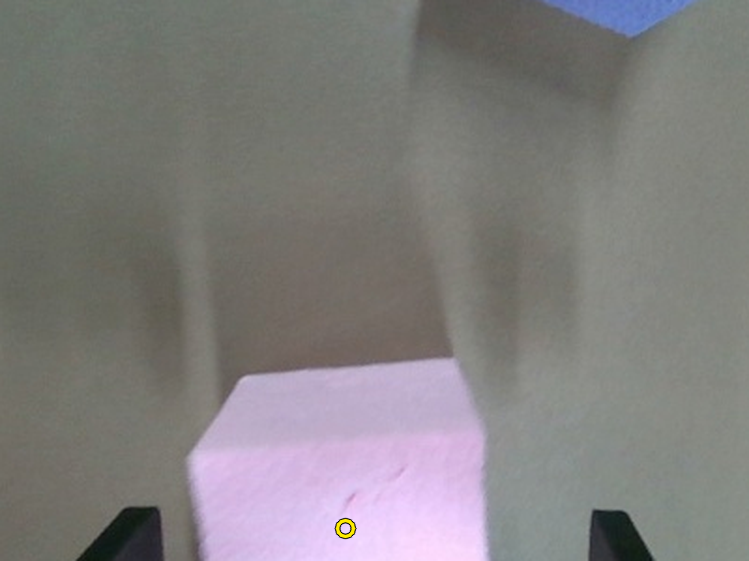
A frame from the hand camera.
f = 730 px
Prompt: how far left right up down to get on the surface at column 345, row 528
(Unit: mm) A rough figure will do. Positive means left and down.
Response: 4, -19

